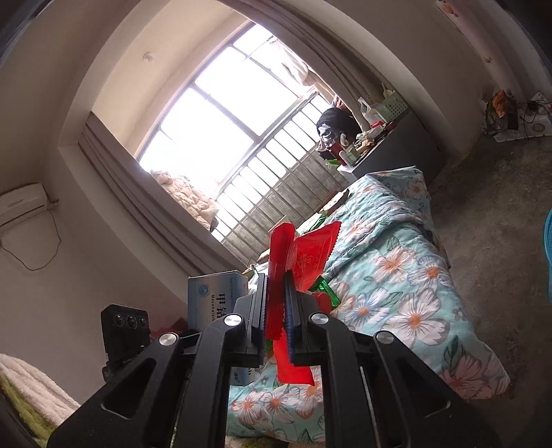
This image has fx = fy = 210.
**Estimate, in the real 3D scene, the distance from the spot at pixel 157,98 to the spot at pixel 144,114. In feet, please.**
Approximately 1.1 ft

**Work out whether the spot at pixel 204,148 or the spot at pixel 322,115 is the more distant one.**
The spot at pixel 204,148

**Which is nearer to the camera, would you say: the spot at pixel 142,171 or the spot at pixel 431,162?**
The spot at pixel 431,162

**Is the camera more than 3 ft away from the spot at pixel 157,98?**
Yes

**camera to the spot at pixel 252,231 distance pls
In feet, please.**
Approximately 9.1 ft

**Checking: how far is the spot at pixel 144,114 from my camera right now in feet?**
Approximately 7.8 ft

